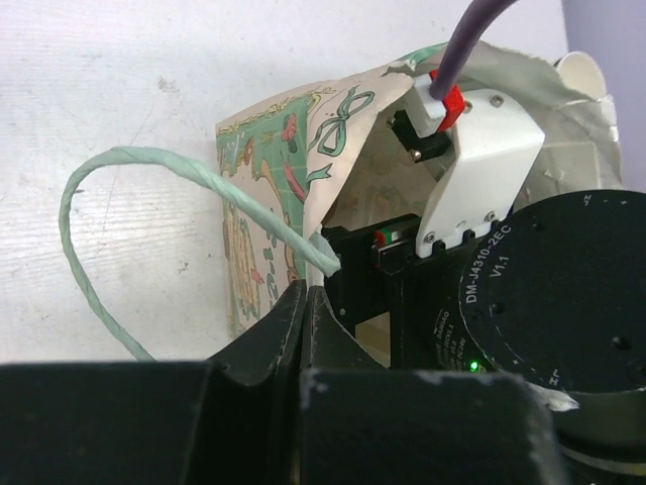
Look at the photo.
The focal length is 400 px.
As for point (495,96) and point (38,109), the farther away is point (38,109).
Seen from the camera, point (24,90) lies at a depth of 0.329 metres.
The z-distance from the camera to point (69,331) is 0.335 metres.
